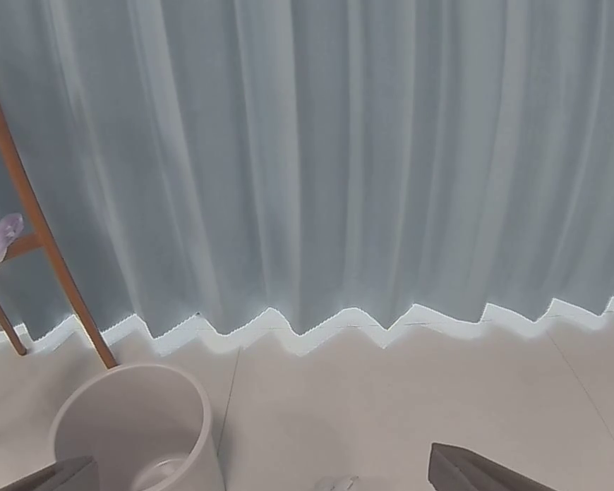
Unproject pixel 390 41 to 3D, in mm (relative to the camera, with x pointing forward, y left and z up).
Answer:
(602, -151, 357)

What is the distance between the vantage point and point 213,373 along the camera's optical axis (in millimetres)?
771

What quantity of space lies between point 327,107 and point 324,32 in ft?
0.454

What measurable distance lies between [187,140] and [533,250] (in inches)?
32.20

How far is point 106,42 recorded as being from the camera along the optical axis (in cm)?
58.6

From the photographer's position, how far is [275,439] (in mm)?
626

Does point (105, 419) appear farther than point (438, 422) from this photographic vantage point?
No

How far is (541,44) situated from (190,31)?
654 mm

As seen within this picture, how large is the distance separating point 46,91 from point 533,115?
977mm

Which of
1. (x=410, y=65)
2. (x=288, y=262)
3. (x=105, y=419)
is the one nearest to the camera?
(x=105, y=419)

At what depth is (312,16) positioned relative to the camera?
2.012 feet

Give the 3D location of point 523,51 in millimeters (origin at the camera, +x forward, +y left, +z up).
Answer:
(608, -411, 368)

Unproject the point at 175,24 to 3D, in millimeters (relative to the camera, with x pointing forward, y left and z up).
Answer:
(585, 226, 404)

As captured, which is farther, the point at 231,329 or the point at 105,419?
the point at 231,329

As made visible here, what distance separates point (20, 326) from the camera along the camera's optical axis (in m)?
0.860

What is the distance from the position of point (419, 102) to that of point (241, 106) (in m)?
0.331

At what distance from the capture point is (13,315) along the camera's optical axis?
0.816 metres

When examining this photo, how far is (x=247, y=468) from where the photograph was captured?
0.570 meters

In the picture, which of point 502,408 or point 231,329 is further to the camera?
point 231,329

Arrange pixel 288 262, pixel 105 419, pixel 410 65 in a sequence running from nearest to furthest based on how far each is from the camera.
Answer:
pixel 105 419 → pixel 410 65 → pixel 288 262

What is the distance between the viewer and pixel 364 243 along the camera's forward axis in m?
0.794

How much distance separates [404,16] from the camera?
0.582 m

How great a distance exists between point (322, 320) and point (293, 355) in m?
0.122
